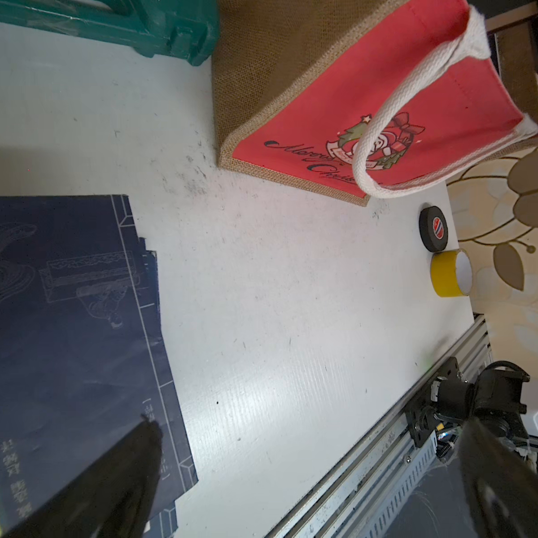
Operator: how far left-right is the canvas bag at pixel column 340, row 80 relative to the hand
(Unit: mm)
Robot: Right: 22 mm.
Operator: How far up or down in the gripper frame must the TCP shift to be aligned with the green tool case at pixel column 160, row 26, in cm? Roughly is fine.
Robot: Up: 14 cm.
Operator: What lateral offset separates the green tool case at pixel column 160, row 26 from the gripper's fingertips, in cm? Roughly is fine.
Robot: Left: 13 cm.
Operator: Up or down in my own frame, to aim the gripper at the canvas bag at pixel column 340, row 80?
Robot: Up.
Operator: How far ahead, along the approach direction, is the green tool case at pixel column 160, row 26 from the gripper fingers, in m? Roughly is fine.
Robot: 0.25 m.
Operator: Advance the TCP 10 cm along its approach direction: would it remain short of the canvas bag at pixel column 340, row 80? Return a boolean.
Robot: True
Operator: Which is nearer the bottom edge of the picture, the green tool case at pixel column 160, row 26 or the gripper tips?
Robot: The gripper tips.
